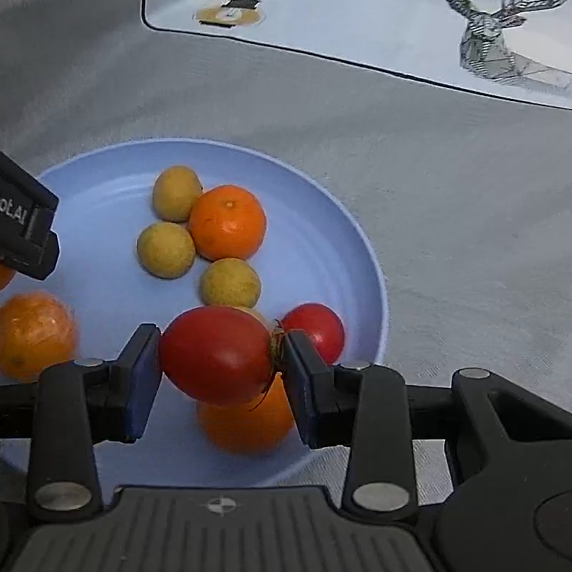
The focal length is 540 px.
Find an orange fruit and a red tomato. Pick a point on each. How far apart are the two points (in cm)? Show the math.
Orange fruit: pixel (227, 221), depth ~ 25.7 cm
Red tomato: pixel (214, 351), depth ~ 12.8 cm
Gap in the image plane ~ 3.0 cm
Depth gap = 25.7 - 12.8 = 12.9 cm
Straight-line distance = sqrt(gap in the image plane**2 + depth gap**2) = sqrt(3.0**2 + 12.9**2) = 13.2 cm
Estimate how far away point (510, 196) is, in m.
0.304
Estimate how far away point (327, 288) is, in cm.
24.9
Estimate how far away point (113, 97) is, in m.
0.381
